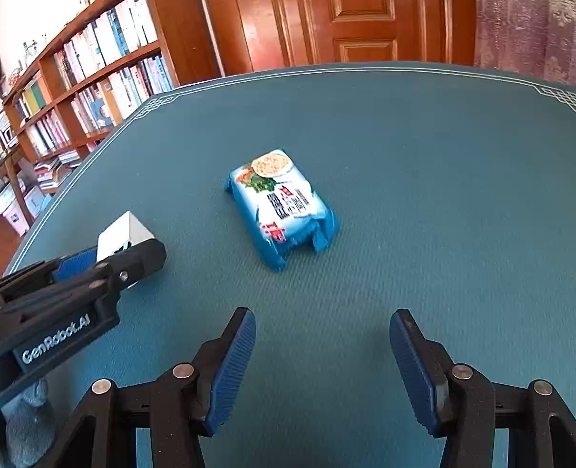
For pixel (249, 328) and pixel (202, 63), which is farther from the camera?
pixel (202, 63)
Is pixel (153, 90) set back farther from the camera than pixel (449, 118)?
yes
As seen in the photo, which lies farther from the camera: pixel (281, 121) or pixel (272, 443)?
pixel (281, 121)
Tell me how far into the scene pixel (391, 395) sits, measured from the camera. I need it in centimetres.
10.6 cm
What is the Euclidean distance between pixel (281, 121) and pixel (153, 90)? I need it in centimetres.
87.3 cm
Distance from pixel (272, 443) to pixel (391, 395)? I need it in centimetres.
5.7 cm
